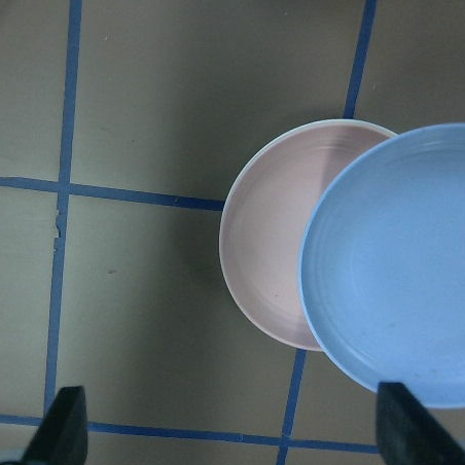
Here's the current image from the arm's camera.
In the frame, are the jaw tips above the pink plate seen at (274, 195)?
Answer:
No.
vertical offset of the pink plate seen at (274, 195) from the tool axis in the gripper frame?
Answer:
The up/down move of the end effector in its own frame that lines it up with the pink plate seen at (274, 195) is 0.054 meters up.
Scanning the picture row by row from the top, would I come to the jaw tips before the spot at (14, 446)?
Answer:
Yes.
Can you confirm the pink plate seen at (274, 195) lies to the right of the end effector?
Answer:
Yes
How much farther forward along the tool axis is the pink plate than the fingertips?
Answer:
Counting only the direction the gripper points, the pink plate is ahead of the jaw tips by 0.272 meters.
